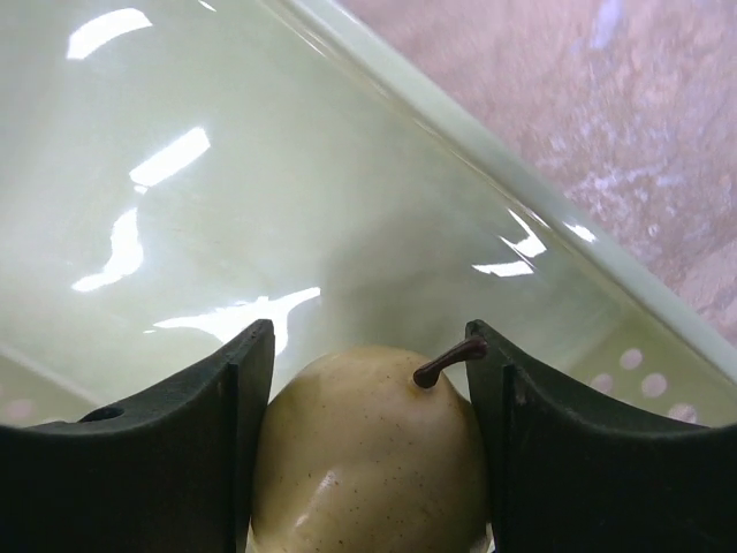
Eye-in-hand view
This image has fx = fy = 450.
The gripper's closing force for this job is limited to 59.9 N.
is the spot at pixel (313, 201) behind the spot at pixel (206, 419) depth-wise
Yes
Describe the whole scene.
Two black gripper fingers at the bottom of the view hold a yellowish-brown, speckled fruit with a dark stem, which looks like a pear. Behind it is a glossy, pale green plastic container with bright reflections and some round holes near the right side. A mottled pinkish surface is visible outside the container at the top right.
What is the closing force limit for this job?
The closing force limit is 59.9 N.
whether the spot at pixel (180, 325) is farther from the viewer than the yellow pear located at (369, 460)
Yes
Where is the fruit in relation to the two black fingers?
Between them
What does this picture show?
A robot or hand-held gripper with black fingers holds a piece of fruit with a stem over a shiny, pale green container.
